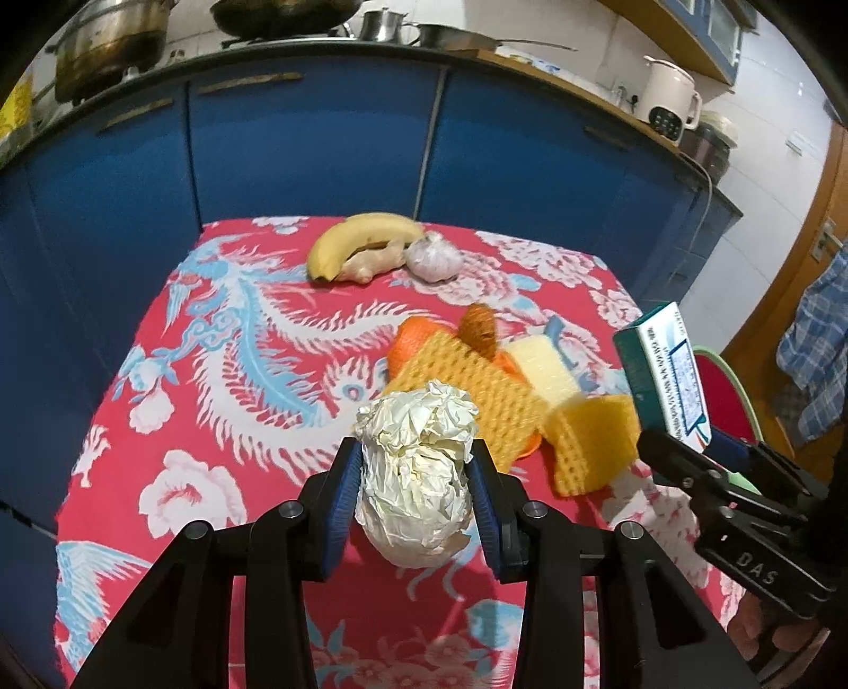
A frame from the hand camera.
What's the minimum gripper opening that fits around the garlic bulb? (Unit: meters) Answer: 0.050m
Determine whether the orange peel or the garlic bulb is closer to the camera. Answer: the orange peel
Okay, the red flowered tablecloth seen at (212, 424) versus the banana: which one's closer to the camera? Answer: the red flowered tablecloth
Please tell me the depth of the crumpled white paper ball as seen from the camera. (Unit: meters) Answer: 0.099m
